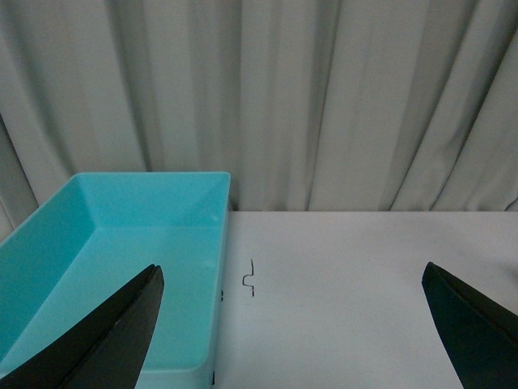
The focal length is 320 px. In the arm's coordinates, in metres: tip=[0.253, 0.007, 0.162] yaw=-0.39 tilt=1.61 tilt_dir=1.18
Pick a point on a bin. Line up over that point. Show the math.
Bin: pixel (146, 176)
Spot straight below the gripper: below the picture
Gap right in the picture ≈ -0.182 m
Gap up in the picture ≈ 0.382 m
Picture right, in the arm's axes = (cos(yaw), sin(yaw)) = (cos(-0.39), sin(-0.39)) = (0.925, -0.380)
Picture up, in the arm's axes = (-sin(yaw), cos(yaw)) = (0.380, 0.925)
Move = gap right × picture right + gap up × picture up = -0.182 × (0.925, -0.380) + 0.382 × (0.380, 0.925) = (-0.023, 0.423) m
Target = tip + move = (0.253, 0.007) + (-0.023, 0.423) = (0.230, 0.430) m
Distance to move = √((-0.023)² + 0.423²) = 0.424 m
Lined up already (within 0.02 m)? 0.424 ≥ 0.02, so no
